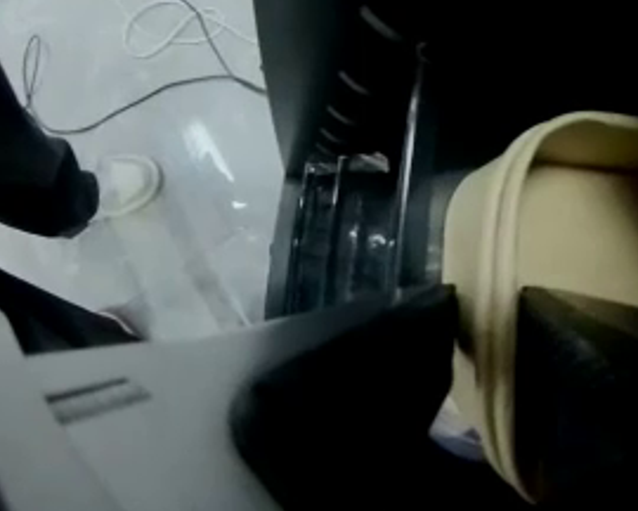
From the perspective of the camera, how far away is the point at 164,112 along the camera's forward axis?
0.748 meters

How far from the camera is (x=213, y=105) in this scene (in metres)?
0.751

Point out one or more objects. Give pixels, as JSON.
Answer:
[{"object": "cream plastic tub container", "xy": [636, 225]}]

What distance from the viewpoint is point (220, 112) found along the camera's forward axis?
0.752 meters

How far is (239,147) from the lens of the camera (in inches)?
29.93

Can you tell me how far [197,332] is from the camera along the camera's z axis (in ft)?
2.610

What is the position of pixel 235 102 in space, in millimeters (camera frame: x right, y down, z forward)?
(-192, -300, 750)

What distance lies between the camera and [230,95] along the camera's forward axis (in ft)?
2.459

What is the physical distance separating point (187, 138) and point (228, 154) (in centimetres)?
9.0

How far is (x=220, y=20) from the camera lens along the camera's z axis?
0.731m

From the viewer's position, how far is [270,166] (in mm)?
766

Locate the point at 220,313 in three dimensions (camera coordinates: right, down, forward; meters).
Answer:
(-0.194, 0.117, 0.794)
